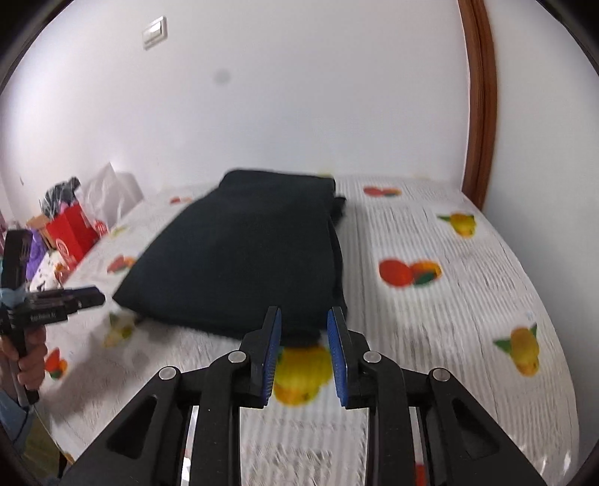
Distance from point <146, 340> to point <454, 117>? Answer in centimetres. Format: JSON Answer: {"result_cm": 73.2}
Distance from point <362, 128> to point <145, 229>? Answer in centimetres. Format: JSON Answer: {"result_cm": 53.7}
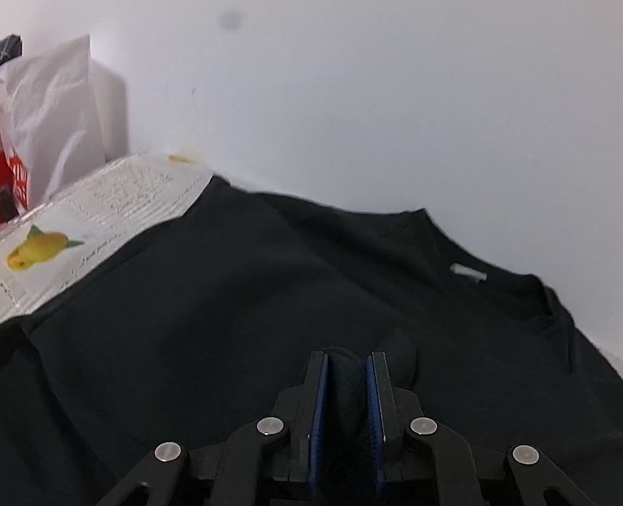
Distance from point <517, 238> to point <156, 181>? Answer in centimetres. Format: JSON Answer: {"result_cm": 38.5}
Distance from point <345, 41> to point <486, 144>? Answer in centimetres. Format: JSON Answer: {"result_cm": 18.1}
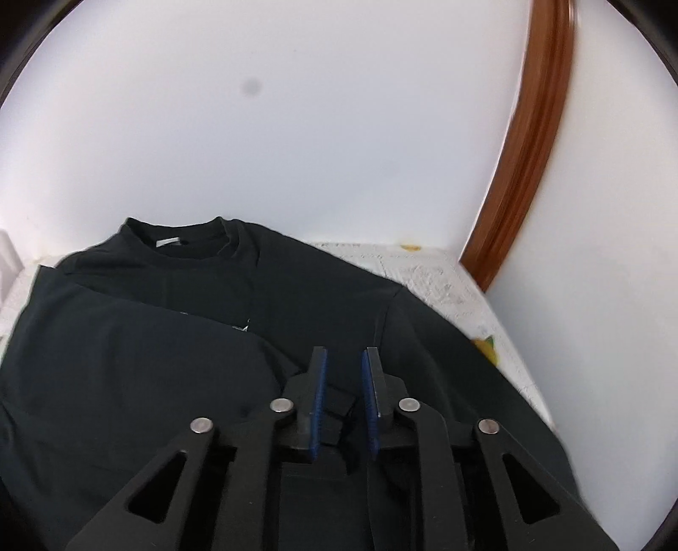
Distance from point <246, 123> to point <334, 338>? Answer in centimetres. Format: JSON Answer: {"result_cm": 30.0}
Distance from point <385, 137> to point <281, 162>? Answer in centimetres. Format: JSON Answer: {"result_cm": 14.9}
